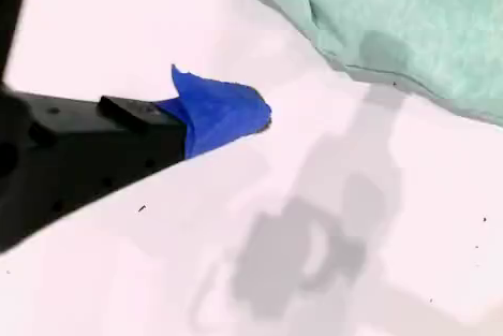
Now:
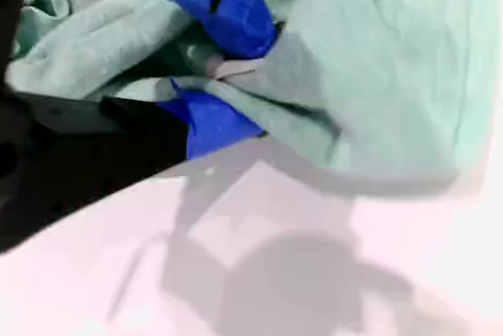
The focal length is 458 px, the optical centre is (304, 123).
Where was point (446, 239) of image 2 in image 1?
out of view
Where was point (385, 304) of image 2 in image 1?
out of view
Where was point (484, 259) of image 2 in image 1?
out of view
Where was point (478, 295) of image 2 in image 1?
out of view
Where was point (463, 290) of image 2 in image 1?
out of view
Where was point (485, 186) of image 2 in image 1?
out of view
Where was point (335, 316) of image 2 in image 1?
out of view
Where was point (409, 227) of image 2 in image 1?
out of view
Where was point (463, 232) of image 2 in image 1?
out of view
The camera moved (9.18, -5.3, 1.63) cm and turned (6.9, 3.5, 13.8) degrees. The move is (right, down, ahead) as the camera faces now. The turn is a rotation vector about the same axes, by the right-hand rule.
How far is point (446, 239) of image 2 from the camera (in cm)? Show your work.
Match in image 1: out of view, so can't triangulate
Estimated depth ≈ 11.4 cm
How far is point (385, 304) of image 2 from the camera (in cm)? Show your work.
Match in image 1: out of view, so can't triangulate
Estimated depth ≈ 11.7 cm
